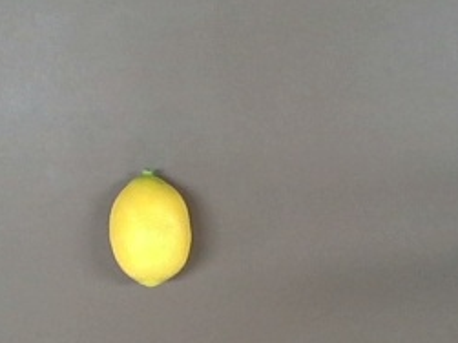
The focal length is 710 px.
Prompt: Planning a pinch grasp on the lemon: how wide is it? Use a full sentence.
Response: For the lemon, the width is 6.3cm.

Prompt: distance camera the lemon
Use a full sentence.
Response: The camera depth at the lemon is 54.9cm.

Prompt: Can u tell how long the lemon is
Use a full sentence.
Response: The actual length of the lemon is close to 9.0cm.

